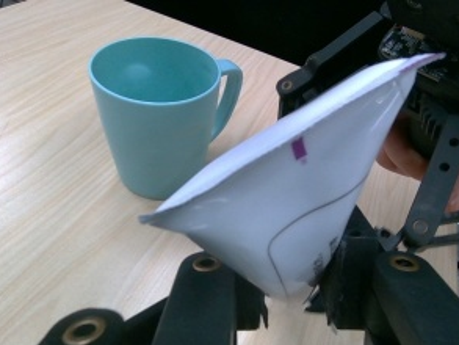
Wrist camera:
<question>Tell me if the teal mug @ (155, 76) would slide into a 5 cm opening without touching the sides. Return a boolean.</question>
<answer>false</answer>
